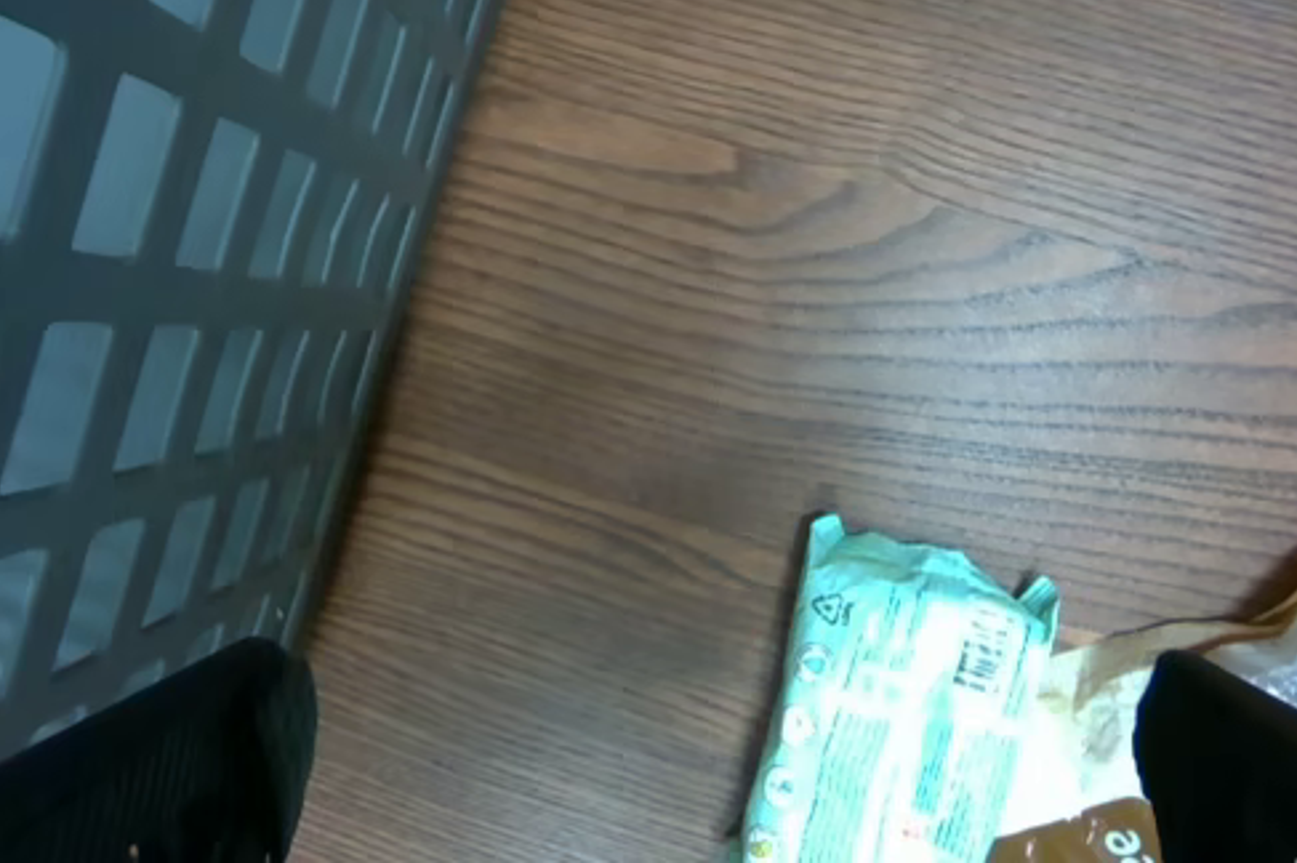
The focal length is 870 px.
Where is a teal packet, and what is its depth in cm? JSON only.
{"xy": [917, 651], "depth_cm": 25.7}
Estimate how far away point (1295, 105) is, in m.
0.269
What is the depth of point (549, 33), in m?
0.284
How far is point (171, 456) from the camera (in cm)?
17.9
